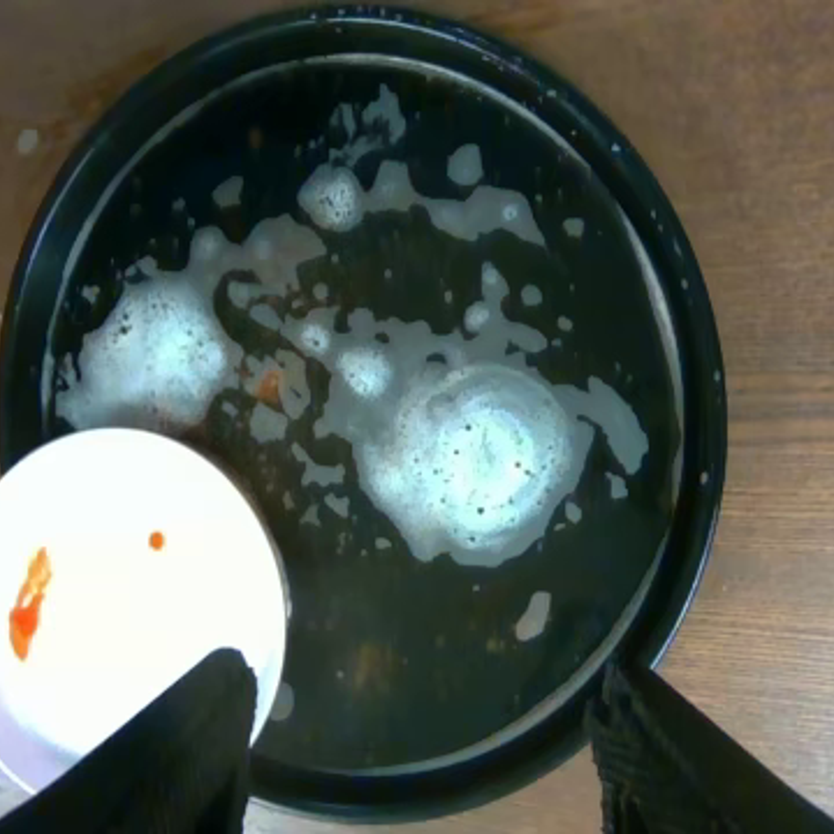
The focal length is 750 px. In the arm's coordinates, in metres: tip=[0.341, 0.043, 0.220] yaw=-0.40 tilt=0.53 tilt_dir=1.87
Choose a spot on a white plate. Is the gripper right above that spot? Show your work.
White plate: at (144, 605)
Going straight down, the gripper lands at: (616, 486)
Offset right in the image ≈ -0.233 m
Offset up in the image ≈ -0.073 m
Image right, in the arm's axes = (cos(yaw), sin(yaw)) = (cos(-0.40), sin(-0.40)) = (0.921, -0.389)
Image up, in the arm's axes = (-sin(yaw), cos(yaw)) = (0.389, 0.921)
Move = offset right · image right + offset up · image up = -0.233 · (0.921, -0.389) + (-0.073) · (0.389, 0.921) = (-0.243, 0.023) m
Target = tip + move = (0.341, 0.043) + (-0.243, 0.023) = (0.098, 0.066) m
Distance to move = √((-0.243)² + 0.023²) = 0.244 m
Lined up (within 0.02 m)? 0.244 ≥ 0.02, so no
